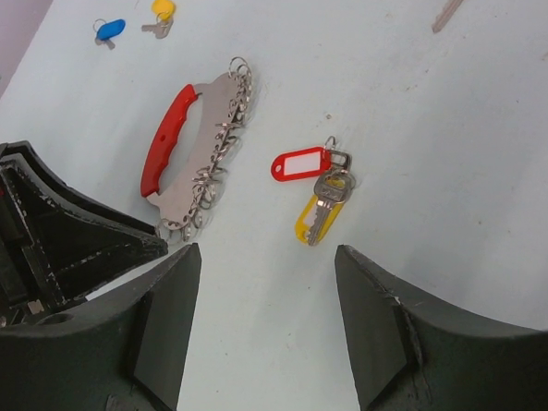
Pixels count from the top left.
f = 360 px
<question>Note to self: check how much farther the spot at (266, 137) is from the camera than the spot at (506, 243). I need it in centimetres. Reply in plain English.</question>
<answer>Just about 9.8 cm.</answer>
<question>Which of the spot at (87, 184) and the spot at (378, 346) is the camera farther from? Reply in plain English.</question>
<answer>That's the spot at (87, 184).</answer>
<question>Guess how far the spot at (82, 42) is from the lens. I need it in centimetres. Reply in plain English.</question>
<answer>It's about 49.2 cm away.</answer>
<question>Based on this photo, what's the distance between the spot at (378, 346) and the spot at (82, 42) in centimetres? Reply in plain English.</question>
<answer>Estimated: 55.9 cm.</answer>
